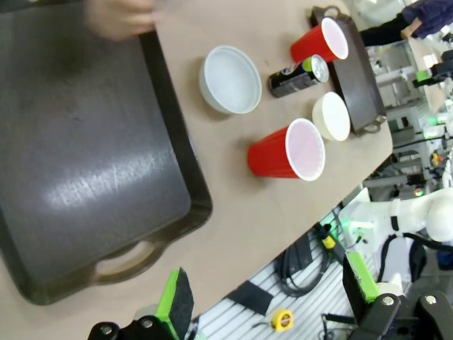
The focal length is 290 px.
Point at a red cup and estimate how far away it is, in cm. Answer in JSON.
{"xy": [325, 40], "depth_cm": 55.2}
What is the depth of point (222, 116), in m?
0.473
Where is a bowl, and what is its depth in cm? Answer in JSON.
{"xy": [230, 78], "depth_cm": 47.8}
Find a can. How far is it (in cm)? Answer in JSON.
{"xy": [295, 78], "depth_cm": 50.5}
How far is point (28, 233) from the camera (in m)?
0.248
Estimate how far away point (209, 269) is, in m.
0.411
